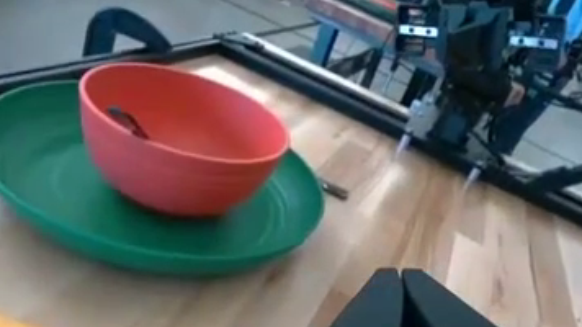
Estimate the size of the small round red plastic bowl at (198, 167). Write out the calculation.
Actual span ≈ 12.4 cm
Edges: (81, 111), (270, 174)
Span in pixels = √((270 - 81)² + (174 - 111)²) = 199 px
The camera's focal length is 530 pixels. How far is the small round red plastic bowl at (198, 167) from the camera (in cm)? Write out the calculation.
Distance from the camera = focal length · actual span / span in pixels = 530 · 12.4 / 199 = 33.0 cm
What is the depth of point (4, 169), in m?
0.34
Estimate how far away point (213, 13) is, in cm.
395.6
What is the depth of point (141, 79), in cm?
41.0
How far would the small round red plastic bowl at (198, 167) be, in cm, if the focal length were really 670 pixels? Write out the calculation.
Distance from the camera = focal length · actual span / span in pixels = 670 · 12.4 / 199 = 41.7 cm
